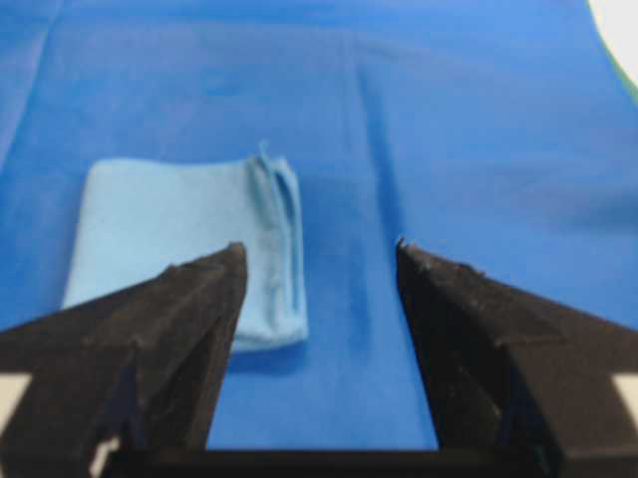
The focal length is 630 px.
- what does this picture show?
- it shows a black gripper above a blue fabric surface with a light blue cloth lying on it.
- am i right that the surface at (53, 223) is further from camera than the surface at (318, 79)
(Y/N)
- N
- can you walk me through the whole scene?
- a pale blue piece of cloth lies on a darker blue fabric surface that fills most of the view. two black gripper fingers reach in from the bottom, one on each side. a bit of something white and green shows in the top right corner.
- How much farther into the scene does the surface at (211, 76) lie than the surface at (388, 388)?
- 16.2 centimetres
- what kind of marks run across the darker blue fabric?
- creases and soft wrinkles
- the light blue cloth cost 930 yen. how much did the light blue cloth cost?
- it cost 930 yen.
